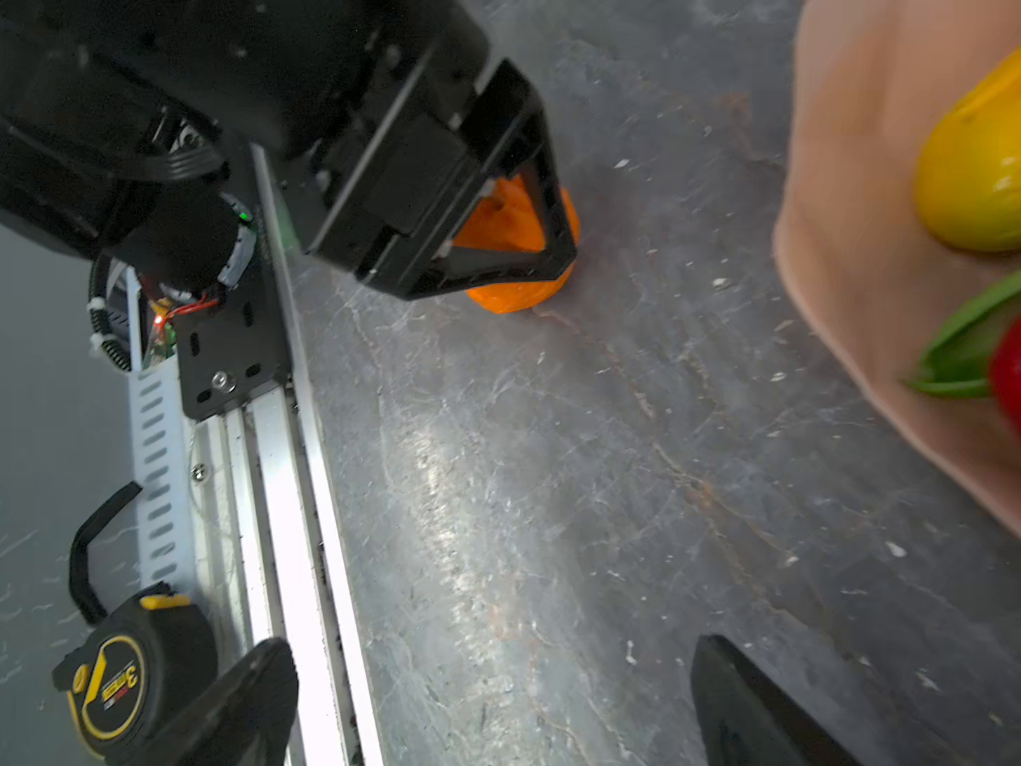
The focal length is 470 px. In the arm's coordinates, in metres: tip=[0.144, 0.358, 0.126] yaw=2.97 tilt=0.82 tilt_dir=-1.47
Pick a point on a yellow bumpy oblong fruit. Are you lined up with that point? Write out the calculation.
Yellow bumpy oblong fruit: pixel (1003, 197)
Spot straight below the gripper: (565, 616)
Offset right in the image ≈ 0.159 m
Offset up in the image ≈ 0.126 m
Image right, in the arm's axes = (cos(yaw), sin(yaw)) = (cos(2.97), sin(2.97)) = (-0.985, 0.171)
Image up, in the arm's axes = (-sin(yaw), cos(yaw)) = (-0.171, -0.985)
Move = offset right × image right + offset up × image up = 0.159 × (-0.985, 0.171) + 0.126 × (-0.171, -0.985) = (-0.178, -0.097) m
New position = tip + move = (0.144, 0.358) + (-0.178, -0.097) = (-0.034, 0.261) m
Distance to move = √((-0.178)² + (-0.097)²) = 0.203 m
Lined up (within 0.02 m)? 0.203 ≥ 0.02, so no
